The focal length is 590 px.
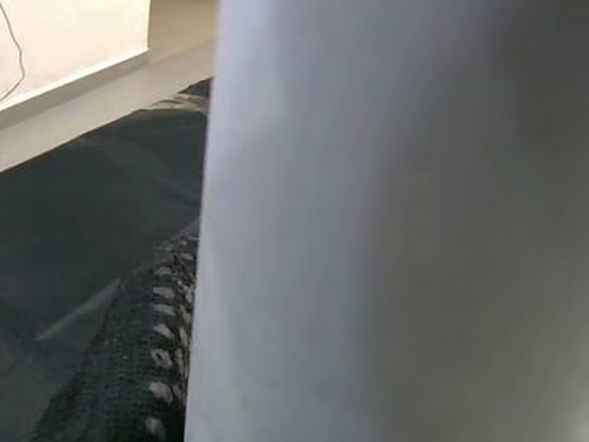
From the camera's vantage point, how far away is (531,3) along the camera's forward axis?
4.2cm

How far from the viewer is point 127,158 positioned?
0.472 metres

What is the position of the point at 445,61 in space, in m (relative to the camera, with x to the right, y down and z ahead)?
(0.011, -0.011, 0.044)

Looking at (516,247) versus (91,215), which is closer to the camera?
(516,247)

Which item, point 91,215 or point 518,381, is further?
point 91,215

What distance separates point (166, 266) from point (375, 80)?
4.2 cm

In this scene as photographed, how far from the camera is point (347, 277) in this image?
0.168 ft

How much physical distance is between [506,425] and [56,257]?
348mm

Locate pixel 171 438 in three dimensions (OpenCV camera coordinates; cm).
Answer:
(-1.2, 2.2, 5.9)

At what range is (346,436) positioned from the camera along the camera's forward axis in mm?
58

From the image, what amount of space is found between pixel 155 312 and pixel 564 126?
0.046m

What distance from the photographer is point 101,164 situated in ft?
1.499

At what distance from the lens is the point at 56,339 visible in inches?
12.29

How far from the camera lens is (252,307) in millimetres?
56

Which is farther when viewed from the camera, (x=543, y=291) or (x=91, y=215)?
(x=91, y=215)

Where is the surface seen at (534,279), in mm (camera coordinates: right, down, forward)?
(20, 5, 51)

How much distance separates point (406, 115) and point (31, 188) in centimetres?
41.4

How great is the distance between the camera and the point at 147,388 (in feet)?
0.196

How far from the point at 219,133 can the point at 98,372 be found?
29 mm

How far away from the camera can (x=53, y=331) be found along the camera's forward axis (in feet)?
1.034

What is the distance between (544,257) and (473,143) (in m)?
0.012
